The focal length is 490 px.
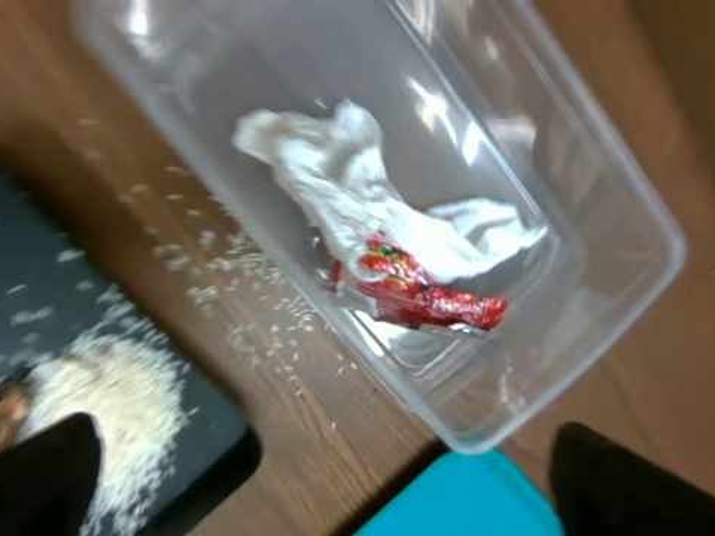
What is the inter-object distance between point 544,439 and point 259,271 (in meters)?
0.276

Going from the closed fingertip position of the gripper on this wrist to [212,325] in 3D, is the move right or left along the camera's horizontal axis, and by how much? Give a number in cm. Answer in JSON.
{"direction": "left", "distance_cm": 9.7}

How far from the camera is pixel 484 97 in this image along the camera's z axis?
355 mm

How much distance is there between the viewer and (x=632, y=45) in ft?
1.284

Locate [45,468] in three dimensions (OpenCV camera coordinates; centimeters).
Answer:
(-5.0, 3.2, 7.4)

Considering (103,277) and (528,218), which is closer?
(103,277)

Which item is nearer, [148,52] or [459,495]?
[148,52]

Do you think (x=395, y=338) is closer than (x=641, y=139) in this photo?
Yes

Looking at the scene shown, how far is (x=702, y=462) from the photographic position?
1.494 ft

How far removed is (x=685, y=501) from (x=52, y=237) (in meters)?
0.346

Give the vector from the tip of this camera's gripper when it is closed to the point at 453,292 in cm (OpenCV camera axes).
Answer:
(7.2, -1.7, 24.3)

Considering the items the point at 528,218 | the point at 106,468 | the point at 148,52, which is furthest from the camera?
the point at 528,218

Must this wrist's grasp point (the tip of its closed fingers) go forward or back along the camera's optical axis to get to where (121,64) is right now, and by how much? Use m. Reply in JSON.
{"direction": "forward", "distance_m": 0.129}

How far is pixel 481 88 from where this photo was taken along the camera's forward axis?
35.2 centimetres

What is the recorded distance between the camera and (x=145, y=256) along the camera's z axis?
324mm

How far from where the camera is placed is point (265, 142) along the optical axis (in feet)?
1.005

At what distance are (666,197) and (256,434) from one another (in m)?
0.382

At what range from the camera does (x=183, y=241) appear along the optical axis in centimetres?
32.9

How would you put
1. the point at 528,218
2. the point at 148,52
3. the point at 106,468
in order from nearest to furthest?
1. the point at 148,52
2. the point at 106,468
3. the point at 528,218

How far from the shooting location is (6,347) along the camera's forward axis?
306 mm

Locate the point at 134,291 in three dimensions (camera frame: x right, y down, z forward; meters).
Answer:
(-0.154, 0.016, 0.325)

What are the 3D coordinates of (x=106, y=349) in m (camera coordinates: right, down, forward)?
(-0.172, 0.056, 0.321)

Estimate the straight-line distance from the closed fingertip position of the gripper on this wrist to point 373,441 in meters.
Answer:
0.301

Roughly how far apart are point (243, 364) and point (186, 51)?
0.715 feet

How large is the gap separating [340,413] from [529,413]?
14.2 centimetres

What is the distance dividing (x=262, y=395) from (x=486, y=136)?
0.255 meters

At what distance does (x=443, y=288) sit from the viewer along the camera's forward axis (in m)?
0.340
